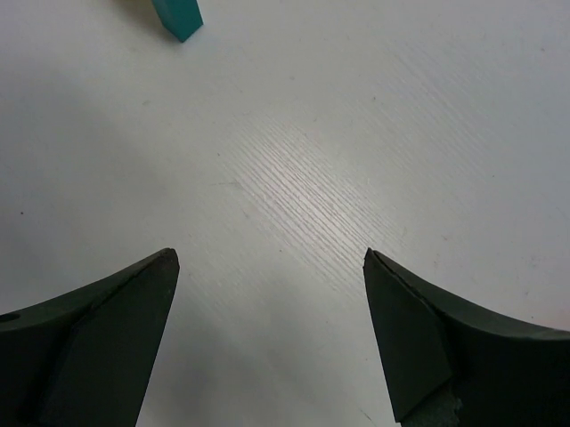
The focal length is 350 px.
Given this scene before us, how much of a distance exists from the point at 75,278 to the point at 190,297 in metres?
0.090

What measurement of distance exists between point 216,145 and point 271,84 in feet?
0.226

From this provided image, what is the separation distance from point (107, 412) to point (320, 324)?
0.631 feet

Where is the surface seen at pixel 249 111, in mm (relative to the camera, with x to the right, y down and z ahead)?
(-29, -88, 286)

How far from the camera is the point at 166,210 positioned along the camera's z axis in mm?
274

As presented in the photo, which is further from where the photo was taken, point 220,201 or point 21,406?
point 220,201

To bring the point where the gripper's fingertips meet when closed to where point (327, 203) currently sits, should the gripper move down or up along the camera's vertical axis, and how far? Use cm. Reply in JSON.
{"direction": "up", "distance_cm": 2.9}

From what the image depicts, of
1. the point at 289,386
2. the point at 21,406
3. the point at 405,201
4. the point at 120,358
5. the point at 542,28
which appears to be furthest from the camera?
the point at 542,28

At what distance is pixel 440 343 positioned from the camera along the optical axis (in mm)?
78

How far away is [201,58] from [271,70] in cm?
5.9

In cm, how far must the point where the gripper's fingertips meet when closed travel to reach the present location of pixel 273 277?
12.4

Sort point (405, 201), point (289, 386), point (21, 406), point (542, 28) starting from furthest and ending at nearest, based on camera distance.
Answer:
point (542, 28) → point (405, 201) → point (289, 386) → point (21, 406)

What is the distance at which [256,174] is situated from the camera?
280mm

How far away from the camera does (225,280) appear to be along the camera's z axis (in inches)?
10.58

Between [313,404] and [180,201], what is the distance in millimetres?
186

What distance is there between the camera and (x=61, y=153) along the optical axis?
0.277 m

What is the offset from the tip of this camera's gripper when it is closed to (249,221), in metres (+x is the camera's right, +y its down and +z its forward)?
(-0.022, -0.014, 0.126)

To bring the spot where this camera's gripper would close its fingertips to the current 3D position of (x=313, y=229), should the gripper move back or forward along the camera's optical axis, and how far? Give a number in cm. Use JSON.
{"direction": "forward", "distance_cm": 12.7}

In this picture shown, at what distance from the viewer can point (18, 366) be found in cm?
6.1

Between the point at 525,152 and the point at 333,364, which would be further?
the point at 525,152

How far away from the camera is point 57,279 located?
0.869 feet

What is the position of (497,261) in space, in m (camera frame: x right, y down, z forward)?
(0.170, 0.035, 0.278)

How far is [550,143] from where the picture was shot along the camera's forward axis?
29.1 cm

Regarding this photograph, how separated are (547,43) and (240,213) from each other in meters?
0.306

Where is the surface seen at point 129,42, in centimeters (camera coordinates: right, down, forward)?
(-13.1, -14.8, 29.0)

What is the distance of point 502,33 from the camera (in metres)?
0.302

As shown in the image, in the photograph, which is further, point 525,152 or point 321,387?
point 525,152
